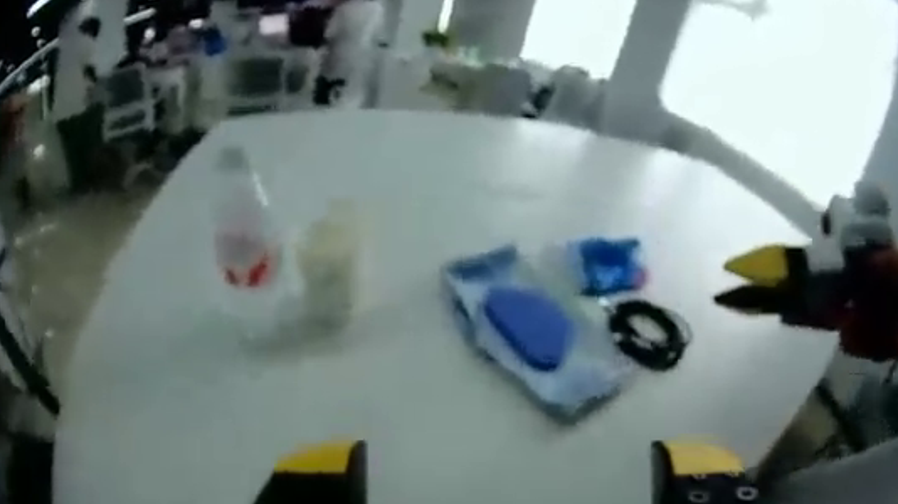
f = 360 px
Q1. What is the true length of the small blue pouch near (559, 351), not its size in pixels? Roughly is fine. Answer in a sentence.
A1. I'd say 217 mm.

